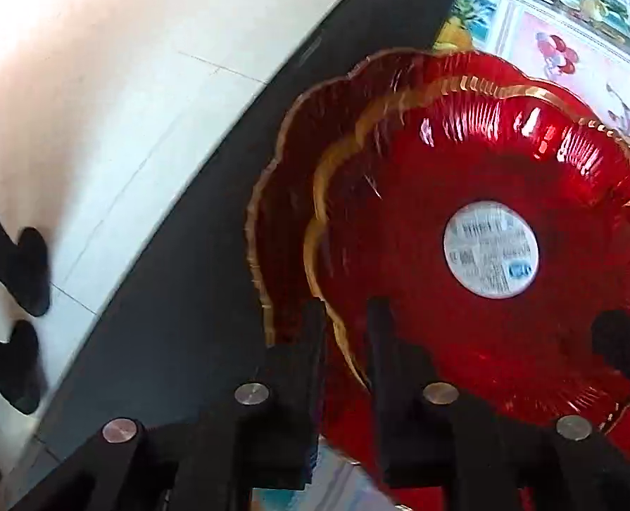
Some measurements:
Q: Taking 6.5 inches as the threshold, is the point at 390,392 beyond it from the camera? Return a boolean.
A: False
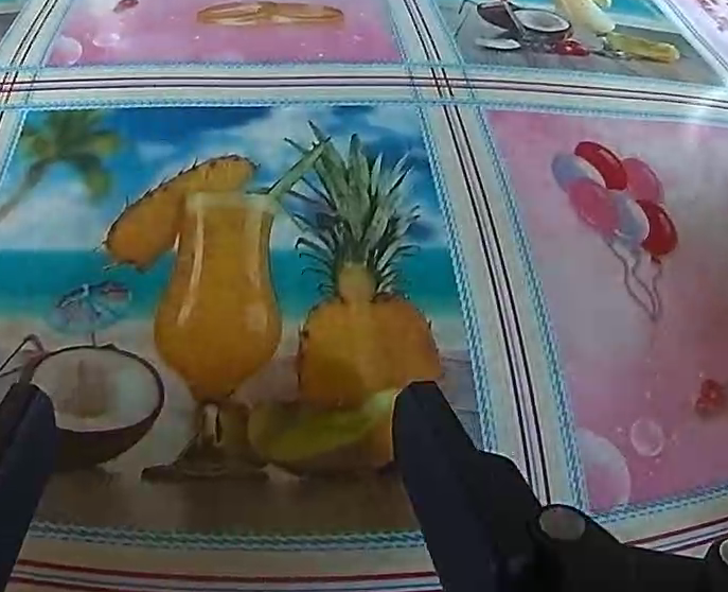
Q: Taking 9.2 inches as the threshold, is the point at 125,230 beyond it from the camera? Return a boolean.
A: False
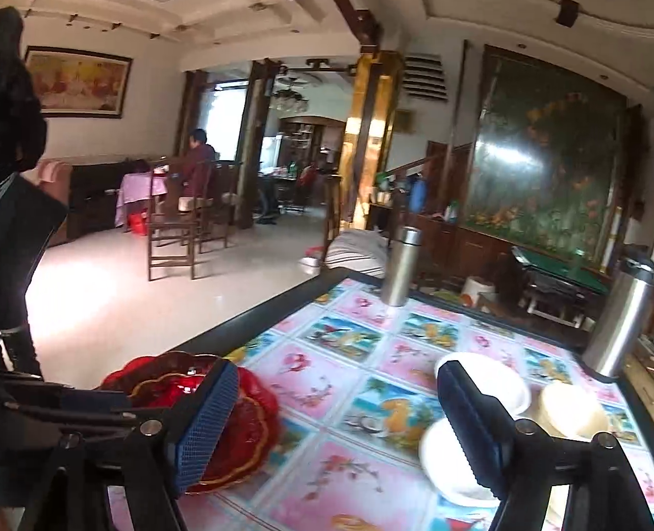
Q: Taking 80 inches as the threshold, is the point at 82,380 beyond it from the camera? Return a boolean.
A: False
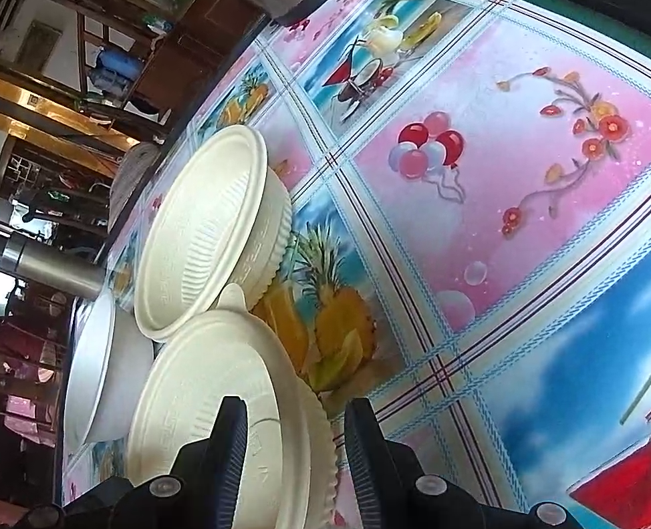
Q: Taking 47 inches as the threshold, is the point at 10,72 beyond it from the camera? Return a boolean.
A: True
